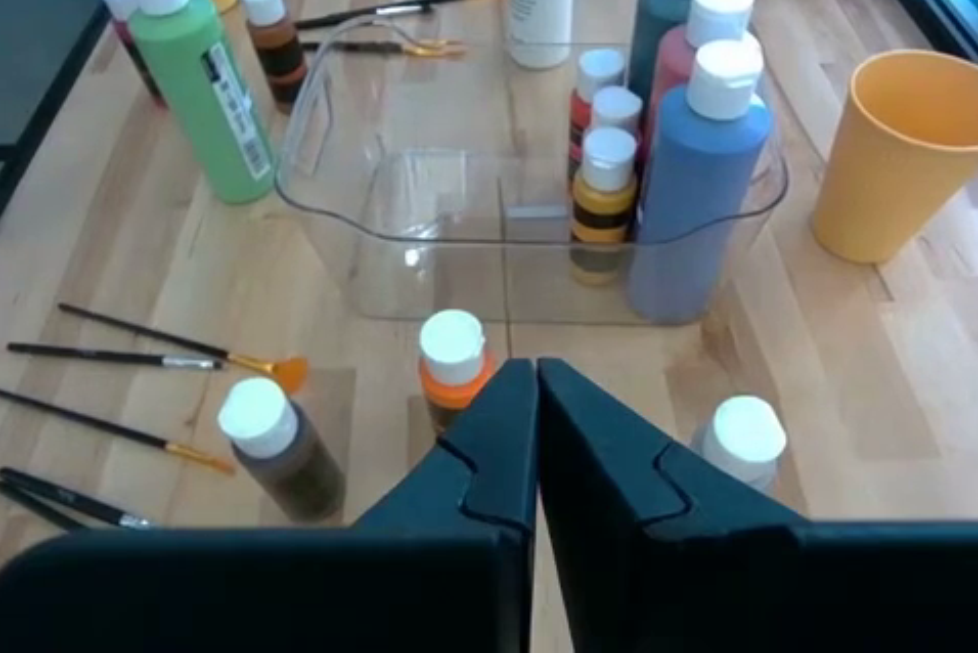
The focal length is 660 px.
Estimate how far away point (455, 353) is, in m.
0.273
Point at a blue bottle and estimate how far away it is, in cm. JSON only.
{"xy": [717, 119], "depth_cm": 27.9}
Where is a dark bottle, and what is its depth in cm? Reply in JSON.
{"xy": [279, 449], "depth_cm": 26.7}
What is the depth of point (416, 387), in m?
0.377
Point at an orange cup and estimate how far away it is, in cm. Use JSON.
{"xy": [934, 111], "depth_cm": 37.3}
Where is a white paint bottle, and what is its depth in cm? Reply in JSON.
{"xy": [530, 50], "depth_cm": 52.2}
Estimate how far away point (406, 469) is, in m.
0.348
